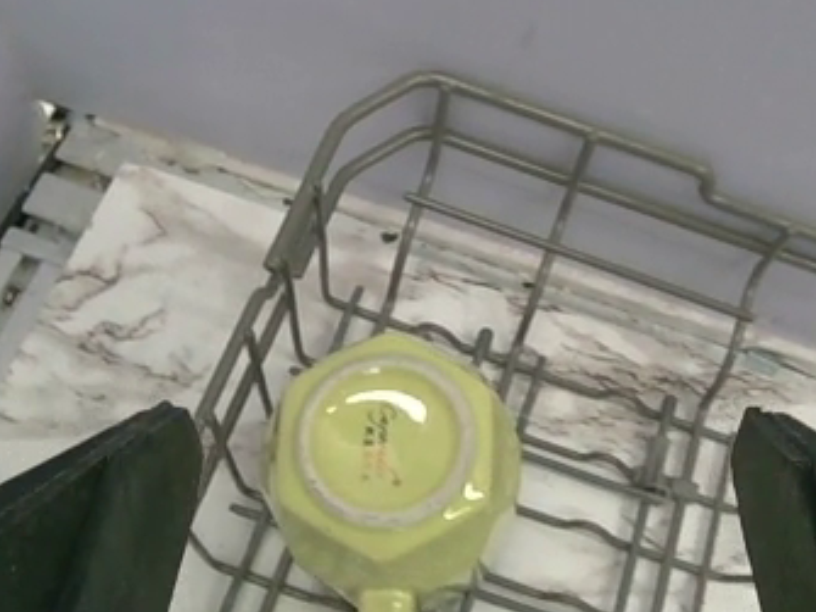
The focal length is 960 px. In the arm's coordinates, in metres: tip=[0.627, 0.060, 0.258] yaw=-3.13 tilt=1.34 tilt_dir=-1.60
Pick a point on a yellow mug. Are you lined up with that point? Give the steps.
Yellow mug: at (393, 483)
Going straight down, the gripper lands at: (401, 592)
Gap right in the image ≈ -0.006 m
Gap up in the image ≈ 0.024 m
Image right, in the arm's axes = (cos(yaw), sin(yaw)) = (cos(-3.13), sin(-3.13)) = (-1.000, -0.012)
Image up, in the arm's axes = (-sin(yaw), cos(yaw)) = (0.012, -1.000)
Move = gap right · image right + gap up · image up = -0.006 · (-1.000, -0.012) + 0.024 · (0.012, -1.000) = (0.006, -0.024) m
Target = tip + move = (0.627, 0.060) + (0.006, -0.024) = (0.633, 0.036) m
Length of the move = √(0.006² + (-0.024)²) = 0.025 m
Lined up (within 0.02 m)? 0.025 ≥ 0.02, so no
